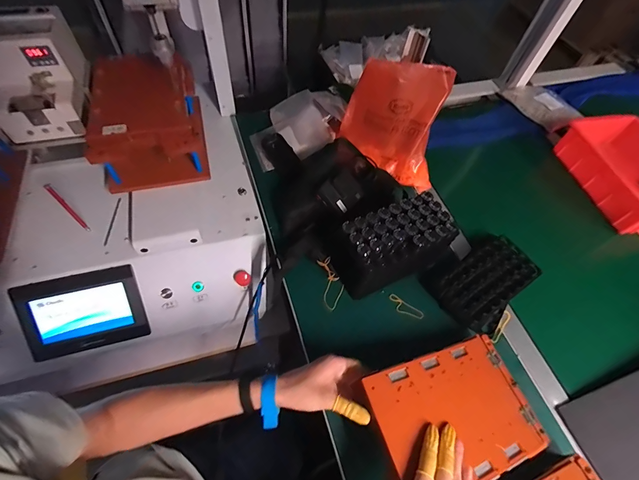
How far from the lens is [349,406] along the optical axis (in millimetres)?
428

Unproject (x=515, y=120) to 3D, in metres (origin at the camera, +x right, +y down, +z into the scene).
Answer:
(0.535, -0.326, 0.898)

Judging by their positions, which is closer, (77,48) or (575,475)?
(575,475)

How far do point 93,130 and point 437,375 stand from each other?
673 millimetres

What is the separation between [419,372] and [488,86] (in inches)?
34.27

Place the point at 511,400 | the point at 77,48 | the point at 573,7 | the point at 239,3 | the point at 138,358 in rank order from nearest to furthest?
the point at 511,400 → the point at 77,48 → the point at 138,358 → the point at 573,7 → the point at 239,3

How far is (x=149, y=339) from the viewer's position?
653 millimetres

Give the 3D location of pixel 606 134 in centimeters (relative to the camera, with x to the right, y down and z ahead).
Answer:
(71.4, -26.2, 81.9)

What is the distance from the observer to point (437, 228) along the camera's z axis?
55.0cm

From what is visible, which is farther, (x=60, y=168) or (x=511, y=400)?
(x=60, y=168)

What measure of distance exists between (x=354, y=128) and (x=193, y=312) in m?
0.515

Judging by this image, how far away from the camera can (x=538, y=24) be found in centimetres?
84.3

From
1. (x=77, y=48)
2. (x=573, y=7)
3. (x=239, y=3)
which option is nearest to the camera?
(x=77, y=48)

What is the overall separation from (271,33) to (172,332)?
4.379 ft

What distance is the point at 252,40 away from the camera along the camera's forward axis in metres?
1.415

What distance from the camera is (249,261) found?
26.45 inches

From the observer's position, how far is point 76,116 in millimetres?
606

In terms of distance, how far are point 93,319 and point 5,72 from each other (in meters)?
0.454

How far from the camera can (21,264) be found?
1.915 feet

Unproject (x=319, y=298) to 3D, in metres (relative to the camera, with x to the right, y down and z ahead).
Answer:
(0.000, 0.104, 0.585)

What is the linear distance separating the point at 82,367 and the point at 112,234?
26.3 centimetres

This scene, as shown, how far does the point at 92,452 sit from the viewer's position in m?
0.411
